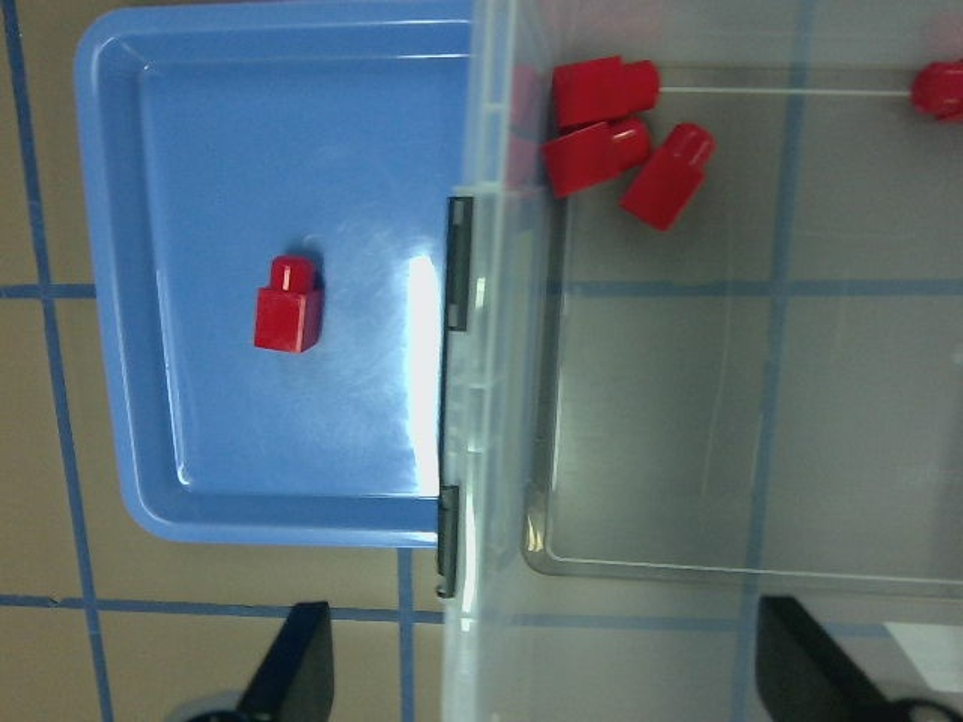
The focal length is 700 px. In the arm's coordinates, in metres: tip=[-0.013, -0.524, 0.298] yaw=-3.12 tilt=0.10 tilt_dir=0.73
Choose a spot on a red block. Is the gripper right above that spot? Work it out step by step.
Red block: pixel (289, 304)
Going straight down, the gripper lands at: (541, 372)
Gap right in the picture ≈ -0.153 m
Gap up in the picture ≈ 0.049 m
Picture right, in the arm's axes = (cos(yaw), sin(yaw)) = (cos(-3.12), sin(-3.12)) = (-1.000, -0.022)
Picture up, in the arm's axes = (-sin(yaw), cos(yaw)) = (0.022, -1.000)
Move = gap right * picture right + gap up * picture up = -0.153 * (-1.000, -0.022) + 0.049 * (0.022, -1.000) = (0.154, -0.046) m
Target = tip + move = (-0.013, -0.524) + (0.154, -0.046) = (0.141, -0.570) m
Distance to move = sqrt(0.154^2 + (-0.046)^2) = 0.161 m
Lined up (within 0.02 m)? 0.161 >= 0.02, so no
